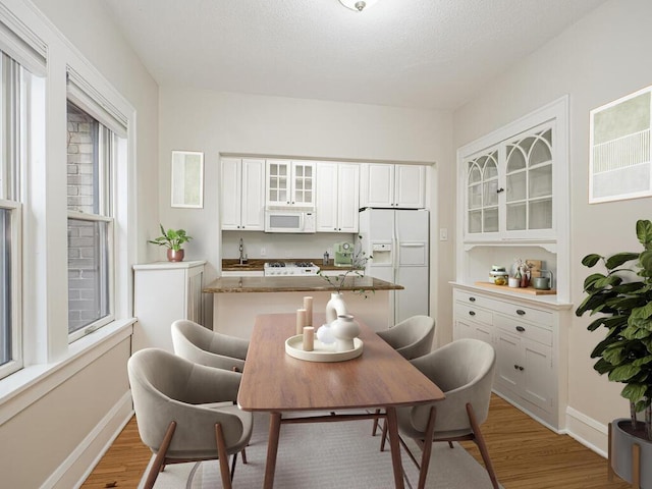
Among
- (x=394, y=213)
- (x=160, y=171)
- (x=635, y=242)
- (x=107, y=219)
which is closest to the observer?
(x=635, y=242)

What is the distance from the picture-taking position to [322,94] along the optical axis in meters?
3.49

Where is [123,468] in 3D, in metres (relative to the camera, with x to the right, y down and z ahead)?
(-1.12, 1.24, 1.98)

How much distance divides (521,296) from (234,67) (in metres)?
2.94

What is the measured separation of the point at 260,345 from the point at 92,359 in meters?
1.00

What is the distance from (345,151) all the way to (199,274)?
6.20 feet

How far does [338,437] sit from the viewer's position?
2.31 meters

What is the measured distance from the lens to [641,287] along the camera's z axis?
170 centimetres

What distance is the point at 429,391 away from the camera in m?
1.31

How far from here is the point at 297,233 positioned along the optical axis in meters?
5.39

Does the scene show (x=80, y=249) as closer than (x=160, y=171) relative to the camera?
Yes

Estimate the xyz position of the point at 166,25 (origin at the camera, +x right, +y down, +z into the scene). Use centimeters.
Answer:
(-109, -149, 243)

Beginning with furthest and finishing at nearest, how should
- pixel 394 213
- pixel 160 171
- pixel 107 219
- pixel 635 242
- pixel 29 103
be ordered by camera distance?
pixel 394 213 > pixel 160 171 > pixel 107 219 > pixel 635 242 > pixel 29 103

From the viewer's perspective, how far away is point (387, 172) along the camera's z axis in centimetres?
502

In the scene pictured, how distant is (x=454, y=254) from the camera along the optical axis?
3.93m

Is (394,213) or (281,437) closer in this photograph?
(281,437)

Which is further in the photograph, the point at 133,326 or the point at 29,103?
the point at 133,326

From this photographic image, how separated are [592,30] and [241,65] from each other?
248 centimetres

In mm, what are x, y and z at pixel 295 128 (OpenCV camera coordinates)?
(-303, -1164, 3596)

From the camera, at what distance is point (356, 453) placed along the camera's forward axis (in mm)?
2121

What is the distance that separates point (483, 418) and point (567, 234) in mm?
1494

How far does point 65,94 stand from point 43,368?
4.36 ft

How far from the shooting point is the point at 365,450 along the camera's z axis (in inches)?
84.7
